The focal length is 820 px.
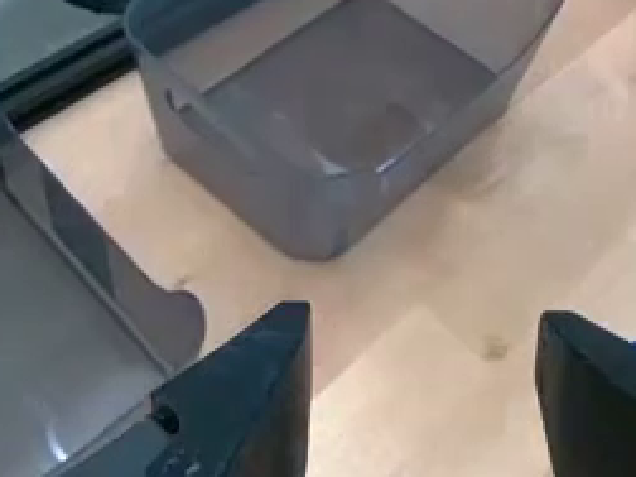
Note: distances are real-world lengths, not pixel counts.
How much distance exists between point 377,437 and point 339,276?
0.082 metres

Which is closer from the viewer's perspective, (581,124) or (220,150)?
(220,150)

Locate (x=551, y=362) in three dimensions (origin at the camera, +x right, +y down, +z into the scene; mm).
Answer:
(28, 15, 98)

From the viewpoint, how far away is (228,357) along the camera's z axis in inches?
3.57

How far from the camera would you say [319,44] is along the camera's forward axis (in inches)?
18.87

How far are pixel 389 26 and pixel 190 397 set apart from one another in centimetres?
43.9

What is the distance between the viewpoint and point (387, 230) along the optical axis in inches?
16.39

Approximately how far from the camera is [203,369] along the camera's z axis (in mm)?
86

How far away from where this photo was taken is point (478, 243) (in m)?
0.415

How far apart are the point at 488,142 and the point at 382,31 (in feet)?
0.319

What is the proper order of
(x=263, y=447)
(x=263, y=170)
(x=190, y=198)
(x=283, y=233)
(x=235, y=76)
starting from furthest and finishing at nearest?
(x=235, y=76), (x=190, y=198), (x=283, y=233), (x=263, y=170), (x=263, y=447)

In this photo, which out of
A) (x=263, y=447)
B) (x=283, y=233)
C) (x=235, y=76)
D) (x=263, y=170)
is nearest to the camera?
(x=263, y=447)

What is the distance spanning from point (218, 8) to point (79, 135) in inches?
3.90

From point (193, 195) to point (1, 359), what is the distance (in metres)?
0.120

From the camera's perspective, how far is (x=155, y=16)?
0.392m

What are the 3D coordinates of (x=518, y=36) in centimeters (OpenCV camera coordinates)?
(11.1, -11.2, 44.6)

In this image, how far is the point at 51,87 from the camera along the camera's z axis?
0.429 metres

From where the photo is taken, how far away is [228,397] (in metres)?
0.080

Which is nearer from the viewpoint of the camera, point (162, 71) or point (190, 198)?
point (162, 71)

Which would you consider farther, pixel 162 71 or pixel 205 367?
pixel 162 71

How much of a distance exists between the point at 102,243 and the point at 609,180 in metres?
0.272

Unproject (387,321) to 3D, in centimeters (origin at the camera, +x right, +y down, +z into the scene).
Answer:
(3.3, 3.9, 38.8)

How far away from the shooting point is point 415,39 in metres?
0.489
